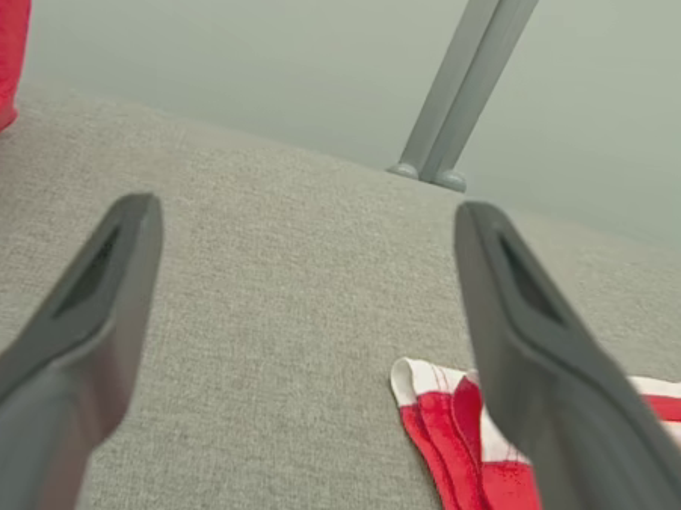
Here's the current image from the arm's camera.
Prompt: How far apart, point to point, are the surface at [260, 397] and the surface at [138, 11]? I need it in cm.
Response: Approximately 45.0 cm.

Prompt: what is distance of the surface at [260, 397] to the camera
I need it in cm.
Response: Approximately 27.1 cm.

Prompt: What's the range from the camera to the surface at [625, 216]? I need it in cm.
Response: The camera is 87.4 cm from the surface at [625, 216].

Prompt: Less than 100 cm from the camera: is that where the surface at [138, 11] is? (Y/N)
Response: Y

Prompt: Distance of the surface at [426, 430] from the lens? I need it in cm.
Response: Around 28.3 cm.

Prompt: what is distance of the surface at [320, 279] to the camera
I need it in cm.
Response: Depth: 33.8 cm.

